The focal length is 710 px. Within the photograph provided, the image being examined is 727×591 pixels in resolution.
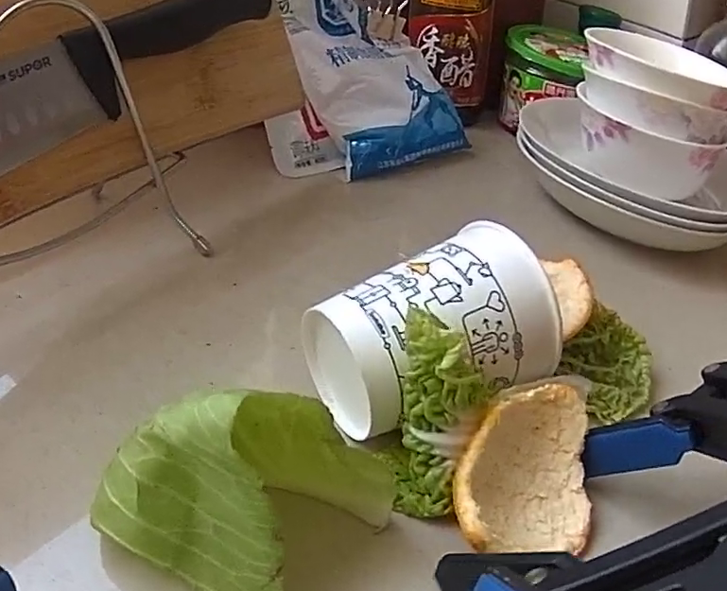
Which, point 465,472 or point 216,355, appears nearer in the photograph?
point 465,472

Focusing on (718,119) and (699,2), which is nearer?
(718,119)

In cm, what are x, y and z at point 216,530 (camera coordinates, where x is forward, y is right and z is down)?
(19.5, -4.3, 6.8)

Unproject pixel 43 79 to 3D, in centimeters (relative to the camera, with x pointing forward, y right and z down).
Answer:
(28.5, -13.8, -10.2)

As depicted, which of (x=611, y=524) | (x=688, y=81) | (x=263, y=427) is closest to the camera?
(x=263, y=427)

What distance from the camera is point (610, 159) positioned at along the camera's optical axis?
1.409 ft

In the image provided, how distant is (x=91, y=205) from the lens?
0.410 meters

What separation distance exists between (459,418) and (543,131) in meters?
0.299

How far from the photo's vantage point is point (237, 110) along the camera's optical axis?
389 mm

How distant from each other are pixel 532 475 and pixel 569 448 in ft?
0.062

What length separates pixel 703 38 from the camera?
1.707 ft

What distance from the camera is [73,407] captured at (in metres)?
0.269

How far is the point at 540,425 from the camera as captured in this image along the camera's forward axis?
245mm

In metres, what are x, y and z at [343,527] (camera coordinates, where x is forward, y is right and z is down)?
(0.234, -0.006, 0.079)

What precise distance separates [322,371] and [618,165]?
25.8 cm

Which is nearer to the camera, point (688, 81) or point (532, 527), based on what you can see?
point (532, 527)

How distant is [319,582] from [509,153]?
0.403 m

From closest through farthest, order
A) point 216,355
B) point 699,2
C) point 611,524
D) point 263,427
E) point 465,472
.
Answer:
point 263,427 < point 465,472 < point 611,524 < point 216,355 < point 699,2

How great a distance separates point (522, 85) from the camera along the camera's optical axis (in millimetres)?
545

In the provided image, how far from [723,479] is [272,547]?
0.662ft

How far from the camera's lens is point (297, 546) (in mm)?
226

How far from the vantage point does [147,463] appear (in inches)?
7.64

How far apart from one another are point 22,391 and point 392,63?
34.0 cm
